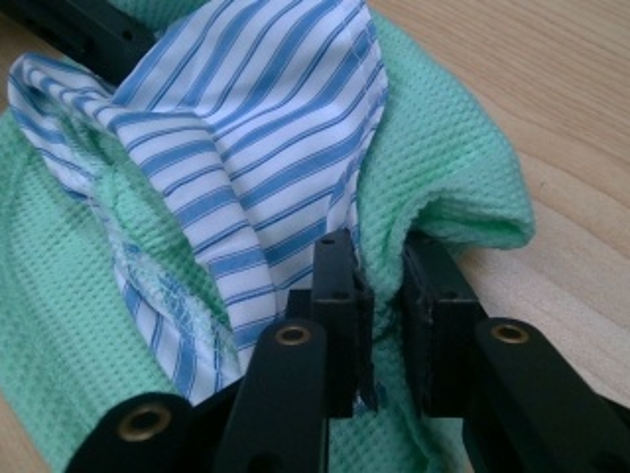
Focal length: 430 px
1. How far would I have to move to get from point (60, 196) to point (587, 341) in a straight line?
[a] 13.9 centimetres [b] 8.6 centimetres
a
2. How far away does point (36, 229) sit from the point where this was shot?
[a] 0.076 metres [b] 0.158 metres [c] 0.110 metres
c
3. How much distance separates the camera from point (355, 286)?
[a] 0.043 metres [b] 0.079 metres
b
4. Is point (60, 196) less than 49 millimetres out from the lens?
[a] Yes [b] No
b
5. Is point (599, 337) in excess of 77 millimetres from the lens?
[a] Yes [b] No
a
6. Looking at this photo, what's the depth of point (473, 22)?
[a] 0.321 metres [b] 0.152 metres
b
